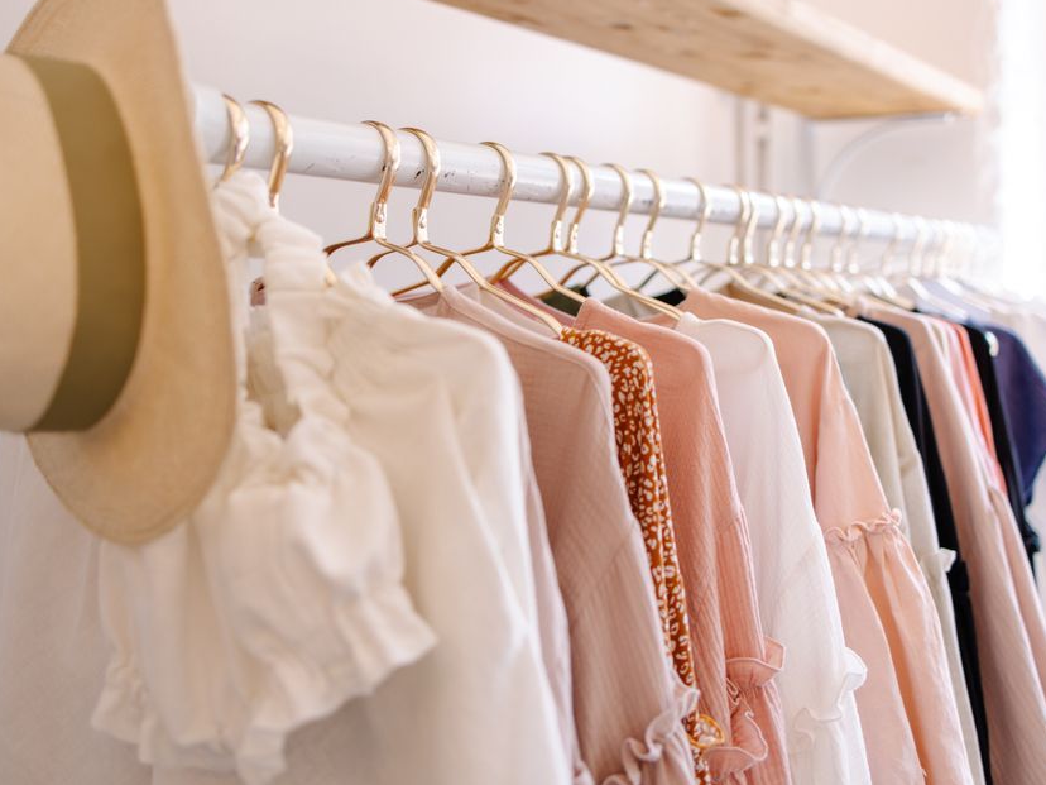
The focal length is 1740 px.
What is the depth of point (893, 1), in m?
3.97
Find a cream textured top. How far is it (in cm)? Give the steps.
Pixel: (259, 565)
Edges: (224, 767), (300, 237)
Span in pixels = sqrt((300 - 224)^2 + (767 - 237)^2) = 535 px
Real span: about 50.4 cm
Depth = focal length * real span / span in pixels = 1740 * 50.4 / 535 = 163.9 cm
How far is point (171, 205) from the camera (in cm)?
165.2
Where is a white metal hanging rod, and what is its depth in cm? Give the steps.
Pixel: (486, 175)
Edges: (202, 130), (985, 238)
Span in pixels = sqrt((985 - 202)^2 + (238 - 130)^2) = 790 px
Real span: about 93.3 cm
Depth = focal length * real span / span in pixels = 1740 * 93.3 / 790 = 205.5 cm
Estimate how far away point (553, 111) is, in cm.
332.5
